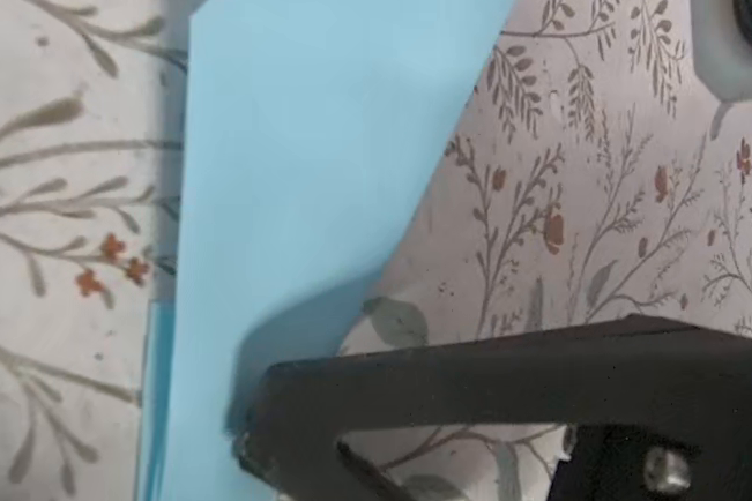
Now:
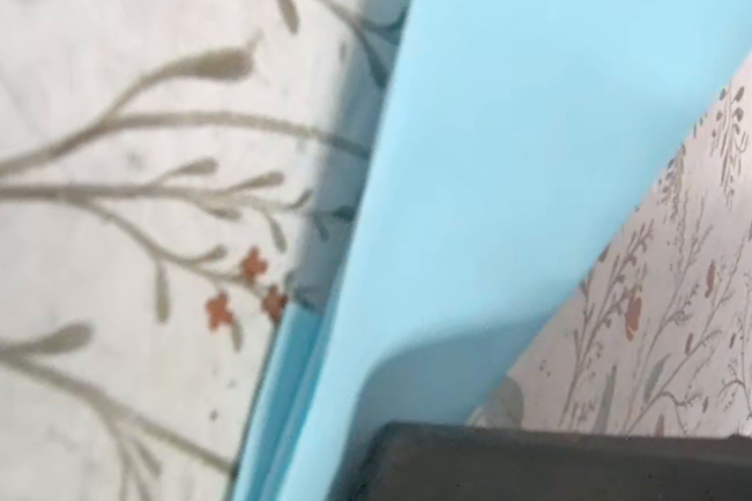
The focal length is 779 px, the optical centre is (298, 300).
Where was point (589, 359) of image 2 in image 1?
[503, 276]
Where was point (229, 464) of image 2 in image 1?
[120, 392]
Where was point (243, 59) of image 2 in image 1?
[73, 105]
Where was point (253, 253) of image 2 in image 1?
[110, 238]
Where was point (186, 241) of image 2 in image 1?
[49, 239]
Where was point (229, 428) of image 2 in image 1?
[114, 365]
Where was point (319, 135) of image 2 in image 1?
[153, 144]
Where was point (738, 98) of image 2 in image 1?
[660, 11]
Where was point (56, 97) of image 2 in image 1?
out of view
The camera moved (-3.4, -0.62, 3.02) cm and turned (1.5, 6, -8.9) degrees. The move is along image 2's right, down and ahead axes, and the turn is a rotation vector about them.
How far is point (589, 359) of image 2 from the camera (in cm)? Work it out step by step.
Match in image 1: (503, 276)
Lens distortion: small
Without the rotation = (503, 276) rotated by (-1.5, -6, 8.9) degrees = (418, 322)
Shift in x = 418 - 589 = -171 px
Pixels from centre = 418 - 298 = 120 px
Depth = (focal length · move right - pixels from centre · move ahead) / shift = (779 · (-3.4) - 120 · 3.02) / (-171) = (-2648.6 - 362.4) / (-171) = -3011 / (-171) = 17.6 cm
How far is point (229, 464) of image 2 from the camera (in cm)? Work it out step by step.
Match in image 1: (120, 392)
Lens distortion: small, but non-square pixels can throw off triangulation
Depth ≈ 8.6 cm
